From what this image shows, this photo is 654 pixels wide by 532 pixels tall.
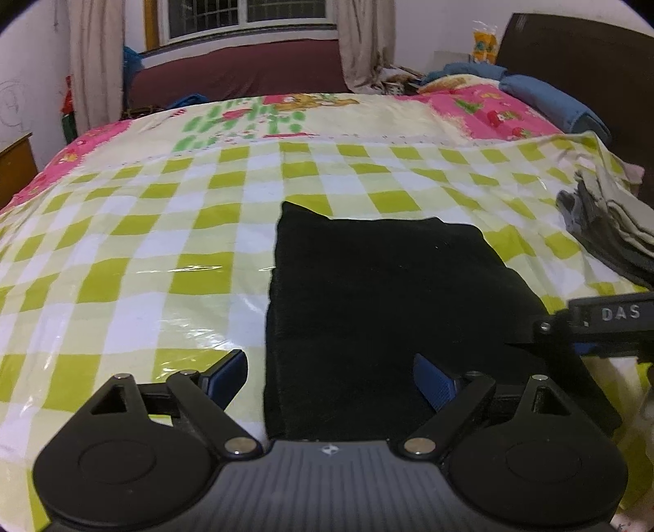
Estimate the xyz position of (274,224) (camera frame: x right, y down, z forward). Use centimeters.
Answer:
(-6.2, -6.9, 33.3)

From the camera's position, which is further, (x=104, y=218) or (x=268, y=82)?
(x=268, y=82)

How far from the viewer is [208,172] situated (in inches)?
17.77

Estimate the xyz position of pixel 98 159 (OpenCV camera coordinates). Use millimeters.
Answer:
(-607, -331, 576)

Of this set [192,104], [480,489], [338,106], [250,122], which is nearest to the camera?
[480,489]

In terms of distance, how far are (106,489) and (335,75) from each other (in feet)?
7.263

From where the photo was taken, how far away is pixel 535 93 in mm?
601

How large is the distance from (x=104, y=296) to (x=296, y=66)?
80.11 inches

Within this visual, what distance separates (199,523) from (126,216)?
0.418 m

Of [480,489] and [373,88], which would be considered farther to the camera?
[373,88]

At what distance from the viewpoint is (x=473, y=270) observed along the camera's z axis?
21.3 centimetres

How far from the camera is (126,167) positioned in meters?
0.490

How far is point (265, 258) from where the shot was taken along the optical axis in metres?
0.286

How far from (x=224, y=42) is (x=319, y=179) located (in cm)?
204.4

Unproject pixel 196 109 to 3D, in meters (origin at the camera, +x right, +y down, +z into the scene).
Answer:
(-0.490, -0.644, 0.904)

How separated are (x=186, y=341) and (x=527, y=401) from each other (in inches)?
8.47

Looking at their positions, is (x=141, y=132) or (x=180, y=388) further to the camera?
(x=141, y=132)

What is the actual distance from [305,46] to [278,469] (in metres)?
2.241

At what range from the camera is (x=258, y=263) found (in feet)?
0.916

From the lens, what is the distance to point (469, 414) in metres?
0.072

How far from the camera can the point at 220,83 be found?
1.619 meters

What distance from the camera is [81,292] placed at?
23.3cm

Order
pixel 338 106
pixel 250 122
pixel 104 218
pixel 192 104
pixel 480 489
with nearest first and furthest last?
1. pixel 480 489
2. pixel 104 218
3. pixel 250 122
4. pixel 338 106
5. pixel 192 104
